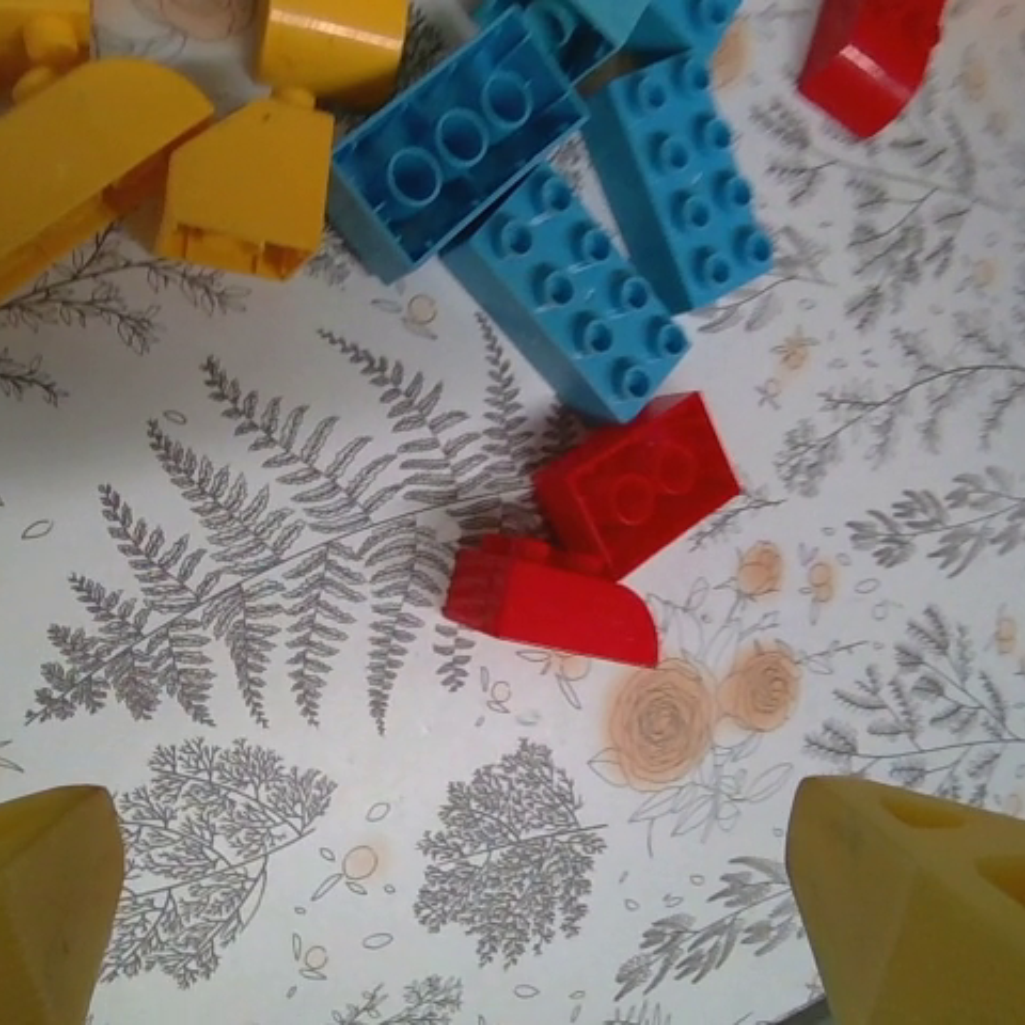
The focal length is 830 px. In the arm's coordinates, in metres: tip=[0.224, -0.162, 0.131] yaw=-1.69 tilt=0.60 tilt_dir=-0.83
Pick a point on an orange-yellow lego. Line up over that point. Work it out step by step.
Orange-yellow lego: pixel (30, 182)
Where the gripper would land: (251, 653)
Gap right in the image ~ -0.046 m
Gap up in the image ~ 0.095 m
Image right, in the arm's axes = (cos(yaw), sin(yaw)) = (cos(-1.69), sin(-1.69)) = (-0.119, -0.993)
Image up, in the arm's axes = (-sin(yaw), cos(yaw)) = (0.993, -0.119)
Move = gap right * image right + gap up * image up = -0.046 * (-0.119, -0.993) + 0.095 * (0.993, -0.119) = (0.100, 0.034) m
Goal = tip + move = (0.224, -0.162) + (0.100, 0.034) = (0.324, -0.128) m
Distance to move = sqrt(0.100**2 + 0.034**2) = 0.106 m
Already lined up (within 0.02 m)? 0.106 >= 0.02, so no
